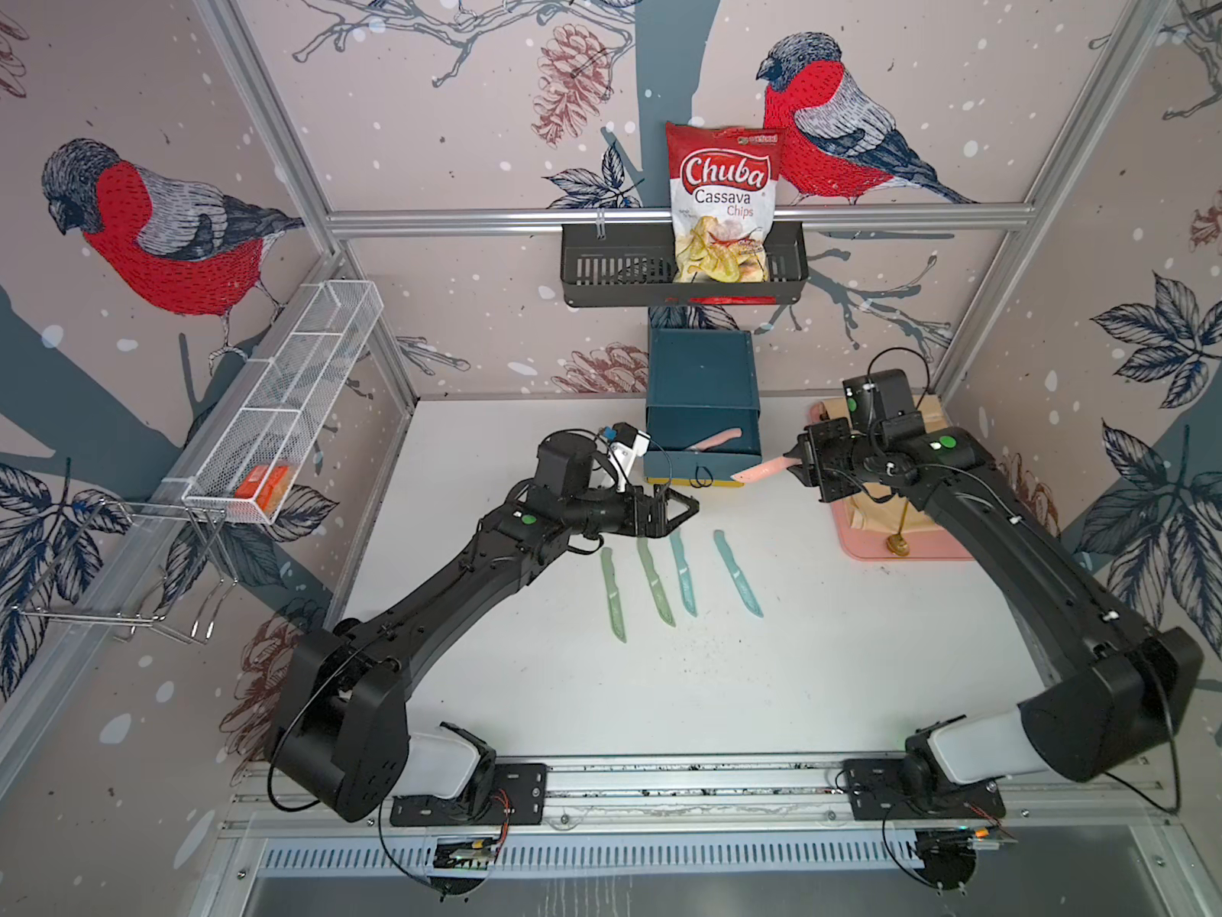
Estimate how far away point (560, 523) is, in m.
0.64
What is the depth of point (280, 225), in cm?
86.9
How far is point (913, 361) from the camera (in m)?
1.23
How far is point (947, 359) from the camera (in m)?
1.20
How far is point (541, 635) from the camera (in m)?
0.89
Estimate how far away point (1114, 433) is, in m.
0.81
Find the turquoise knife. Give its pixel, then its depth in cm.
(723, 545), 99.1 cm
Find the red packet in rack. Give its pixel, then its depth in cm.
(263, 484), 64.9 cm
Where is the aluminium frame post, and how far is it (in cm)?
(305, 179), 87.6 cm
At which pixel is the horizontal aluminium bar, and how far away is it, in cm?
(336, 213), 94.4 cm
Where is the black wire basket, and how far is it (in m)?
(607, 264), 0.958 m
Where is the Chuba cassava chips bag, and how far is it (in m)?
(724, 181), 0.835 m
